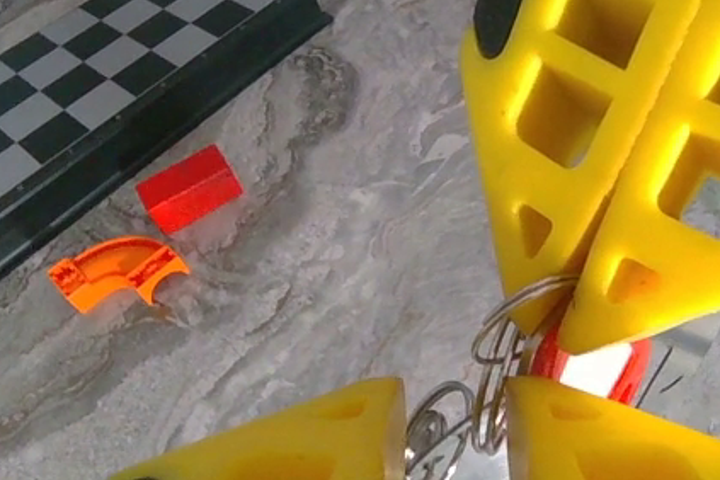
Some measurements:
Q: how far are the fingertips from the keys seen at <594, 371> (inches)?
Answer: 0.9
